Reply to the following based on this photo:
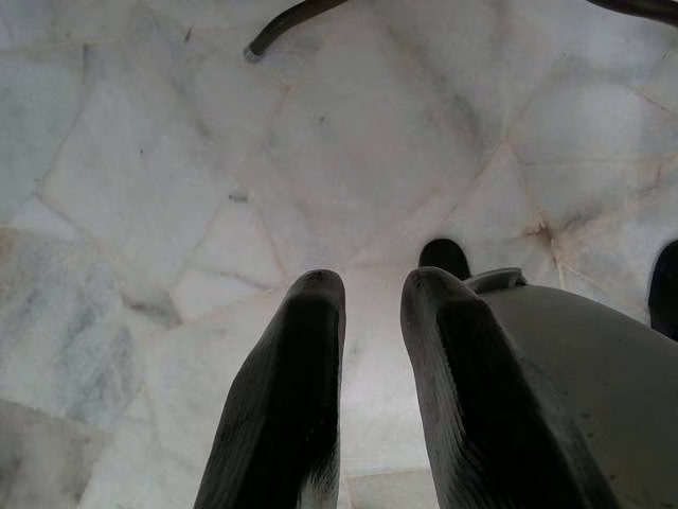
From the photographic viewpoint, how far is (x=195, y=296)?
0.735 metres

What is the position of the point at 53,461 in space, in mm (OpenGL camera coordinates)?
(-550, -393, -824)

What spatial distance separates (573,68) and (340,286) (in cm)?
67.1

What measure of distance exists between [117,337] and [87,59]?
506 millimetres

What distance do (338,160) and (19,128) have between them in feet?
2.095

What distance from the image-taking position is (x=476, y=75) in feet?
2.092

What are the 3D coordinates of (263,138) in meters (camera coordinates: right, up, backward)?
(-0.128, 0.186, -0.698)

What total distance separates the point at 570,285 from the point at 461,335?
0.635 metres

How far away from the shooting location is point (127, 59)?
2.487 ft

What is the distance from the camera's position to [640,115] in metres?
0.602

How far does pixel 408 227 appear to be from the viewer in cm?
66.0

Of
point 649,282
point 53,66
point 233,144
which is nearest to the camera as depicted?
point 649,282

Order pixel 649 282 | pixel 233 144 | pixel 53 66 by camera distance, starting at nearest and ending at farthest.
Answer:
pixel 649 282 < pixel 233 144 < pixel 53 66

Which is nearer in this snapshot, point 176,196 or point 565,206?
point 565,206

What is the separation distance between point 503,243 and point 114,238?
65.2 centimetres

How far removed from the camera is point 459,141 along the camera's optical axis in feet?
2.113

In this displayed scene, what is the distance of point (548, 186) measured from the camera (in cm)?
62.4

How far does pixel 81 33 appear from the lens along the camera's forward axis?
0.791 meters

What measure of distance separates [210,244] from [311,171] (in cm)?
21.0

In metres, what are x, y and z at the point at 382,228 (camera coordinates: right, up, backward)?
(0.061, 0.039, -0.668)

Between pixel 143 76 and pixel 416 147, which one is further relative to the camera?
pixel 143 76

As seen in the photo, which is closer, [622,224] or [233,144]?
[622,224]

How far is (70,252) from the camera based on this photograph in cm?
79.0
